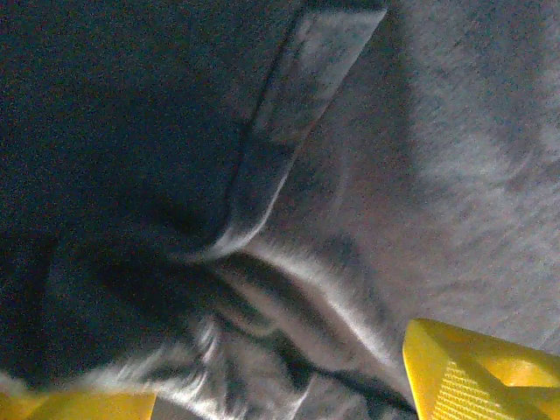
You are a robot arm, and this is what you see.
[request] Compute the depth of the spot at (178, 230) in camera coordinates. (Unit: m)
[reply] 0.077 m
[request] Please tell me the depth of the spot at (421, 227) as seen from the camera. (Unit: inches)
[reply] 4.4 in
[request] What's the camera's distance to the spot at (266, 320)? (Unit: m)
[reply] 0.112 m
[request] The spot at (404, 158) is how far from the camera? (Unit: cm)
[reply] 9.4 cm
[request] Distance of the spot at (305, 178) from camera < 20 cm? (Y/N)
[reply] Y
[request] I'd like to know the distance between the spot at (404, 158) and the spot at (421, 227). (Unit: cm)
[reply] 3.0 cm
